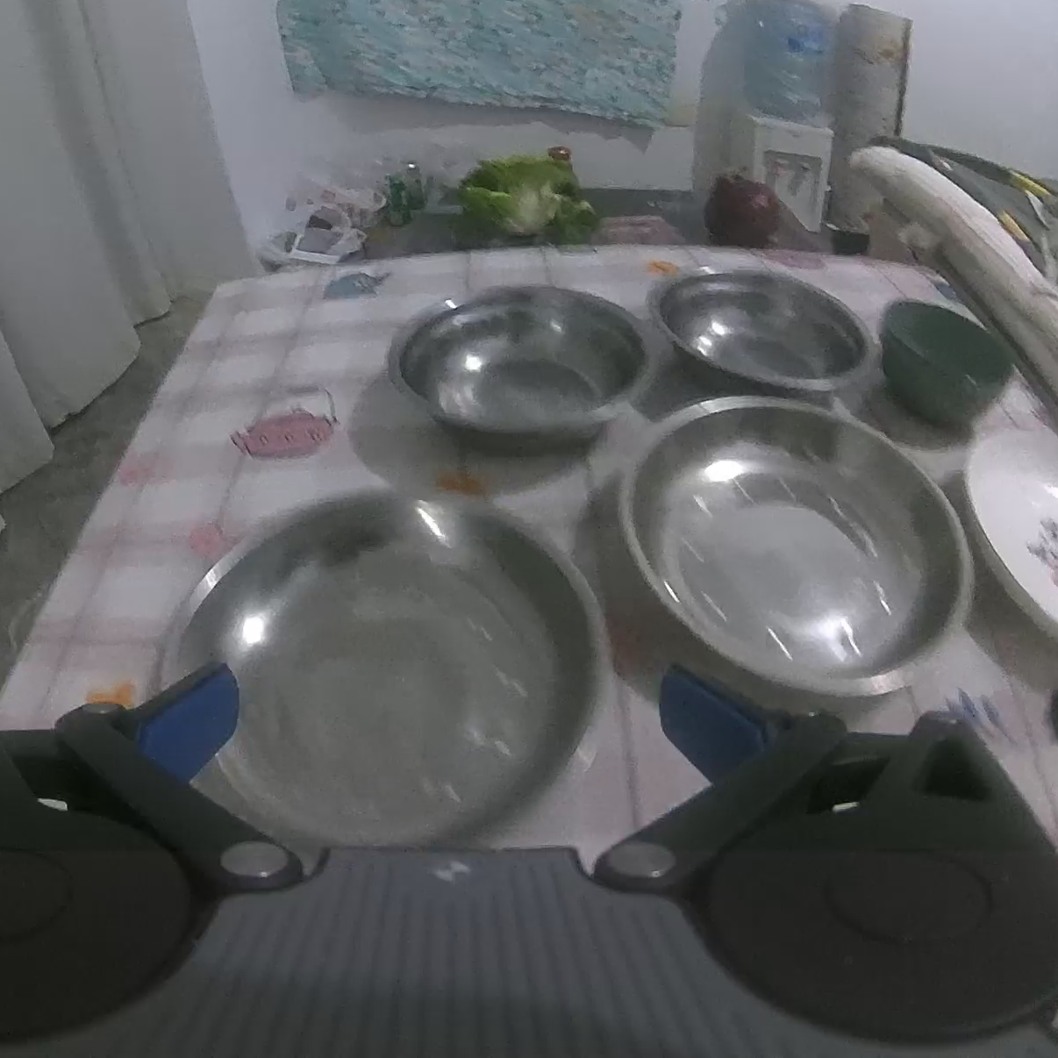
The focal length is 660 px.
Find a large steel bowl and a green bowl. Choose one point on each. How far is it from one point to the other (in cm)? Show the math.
Large steel bowl: pixel (518, 362), depth ≈ 45.3 cm
Green bowl: pixel (947, 382), depth ≈ 33.9 cm
Gap in the image plane ≈ 28.6 cm
Depth gap = 45.3 − 33.9 = 11.4 cm
Distance = √(gap in the image plane² + depth gap²) = √(28.6² + 11.4²) = 30.8 cm
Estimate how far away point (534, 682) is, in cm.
28.5
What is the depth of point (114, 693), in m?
0.30
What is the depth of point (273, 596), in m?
0.32
